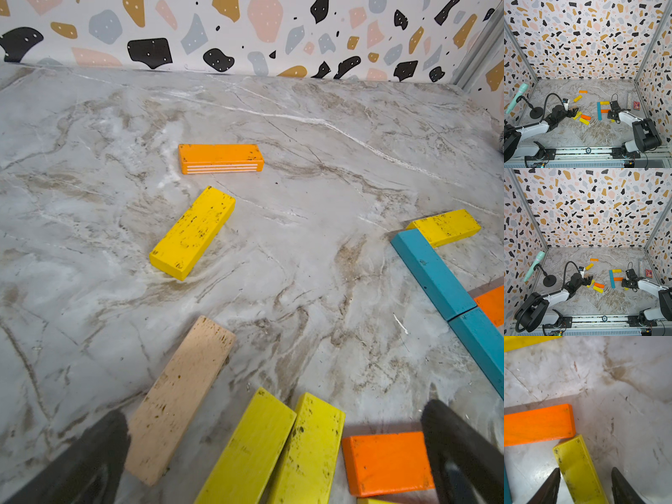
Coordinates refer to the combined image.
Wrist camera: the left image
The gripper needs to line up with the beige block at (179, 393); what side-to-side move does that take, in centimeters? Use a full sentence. The TCP must translate sideways to align with the beige block at (179, 393), by 5.1 cm to the left.
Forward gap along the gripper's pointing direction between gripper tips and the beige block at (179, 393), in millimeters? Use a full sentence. The forward distance from the fingertips along the gripper's pointing direction to the beige block at (179, 393) is 56 mm.
